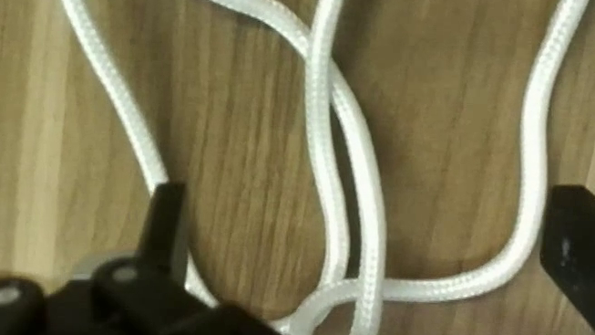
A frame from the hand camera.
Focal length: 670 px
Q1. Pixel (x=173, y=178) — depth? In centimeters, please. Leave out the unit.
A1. 19.5

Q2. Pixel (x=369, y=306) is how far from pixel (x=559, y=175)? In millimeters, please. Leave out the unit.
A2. 70

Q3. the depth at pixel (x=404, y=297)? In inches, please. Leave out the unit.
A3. 8.0

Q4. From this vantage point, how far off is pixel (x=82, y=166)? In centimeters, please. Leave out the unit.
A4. 19.3

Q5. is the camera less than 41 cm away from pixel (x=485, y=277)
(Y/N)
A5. Y

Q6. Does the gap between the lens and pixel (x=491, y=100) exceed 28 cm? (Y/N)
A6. N

